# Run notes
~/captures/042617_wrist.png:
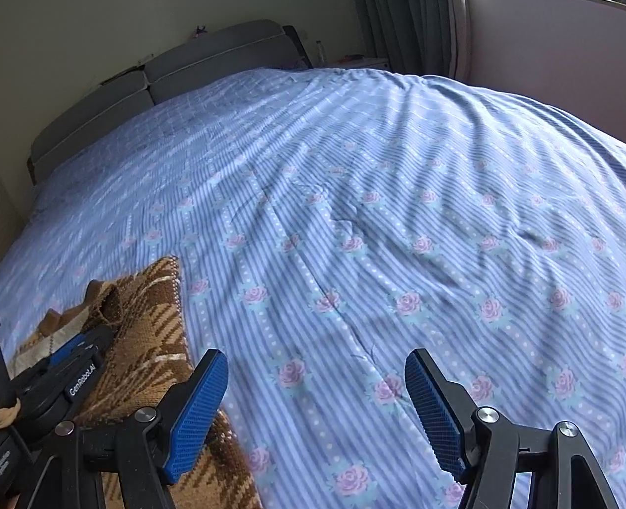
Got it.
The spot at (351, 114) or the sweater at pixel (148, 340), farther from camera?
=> The spot at (351, 114) is deeper.
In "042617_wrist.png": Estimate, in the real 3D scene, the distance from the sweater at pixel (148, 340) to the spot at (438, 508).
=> I get 9.4 in.
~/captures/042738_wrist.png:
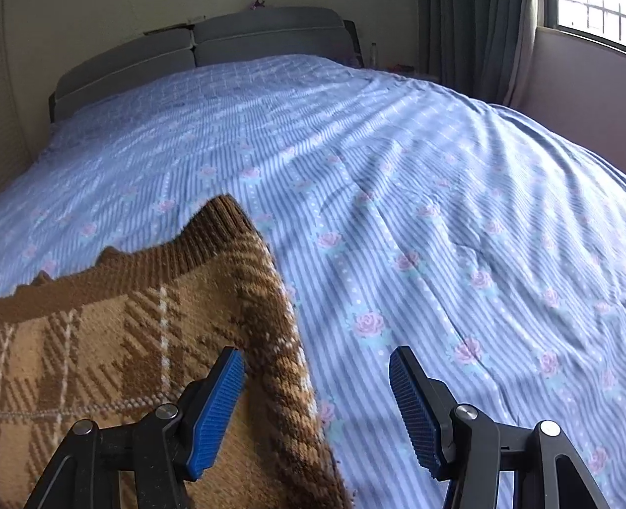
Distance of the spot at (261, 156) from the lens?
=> Close to 14.7 in.
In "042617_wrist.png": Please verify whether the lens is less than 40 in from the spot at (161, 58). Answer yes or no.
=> no
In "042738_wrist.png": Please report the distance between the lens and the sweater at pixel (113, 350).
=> Around 5.9 in.
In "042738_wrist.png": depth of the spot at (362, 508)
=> Roughly 4.3 in.
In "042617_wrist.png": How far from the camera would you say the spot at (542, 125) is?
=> Its depth is about 15.1 in.
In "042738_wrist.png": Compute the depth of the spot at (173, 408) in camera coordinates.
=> The spot at (173, 408) sits about 2.7 in away.
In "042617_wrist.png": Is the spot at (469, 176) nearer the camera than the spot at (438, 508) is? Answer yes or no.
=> no
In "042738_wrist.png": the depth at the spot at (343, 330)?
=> About 7.4 in from the camera.
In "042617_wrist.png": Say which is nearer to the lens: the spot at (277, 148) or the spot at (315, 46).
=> the spot at (277, 148)
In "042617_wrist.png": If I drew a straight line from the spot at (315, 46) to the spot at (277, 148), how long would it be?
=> Close to 74.9 in.
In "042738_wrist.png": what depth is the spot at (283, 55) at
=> Depth: 50.2 in.
